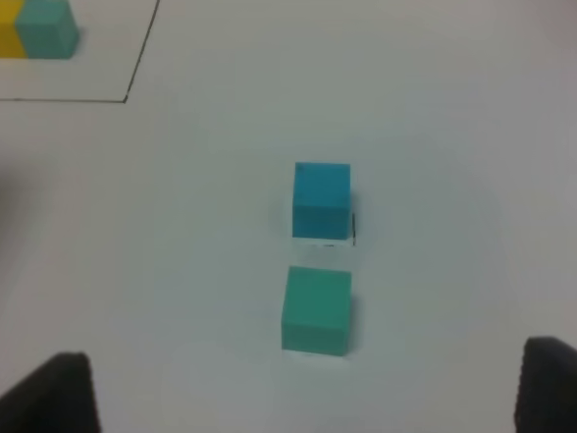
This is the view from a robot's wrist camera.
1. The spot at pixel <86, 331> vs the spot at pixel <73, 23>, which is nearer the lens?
Looking at the spot at pixel <86, 331> and the spot at pixel <73, 23>, the camera sits closer to the spot at pixel <86, 331>.
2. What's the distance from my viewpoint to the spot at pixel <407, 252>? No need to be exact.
The range from the camera to the spot at pixel <407, 252> is 434 mm.
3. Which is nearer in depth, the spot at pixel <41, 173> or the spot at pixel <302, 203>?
Between the spot at pixel <41, 173> and the spot at pixel <302, 203>, the lens is nearest to the spot at pixel <302, 203>.
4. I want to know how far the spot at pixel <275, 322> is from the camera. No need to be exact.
The camera's distance to the spot at pixel <275, 322> comes out to 397 mm.
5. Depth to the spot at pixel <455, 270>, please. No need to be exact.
The estimated depth of the spot at pixel <455, 270> from the camera is 424 mm.
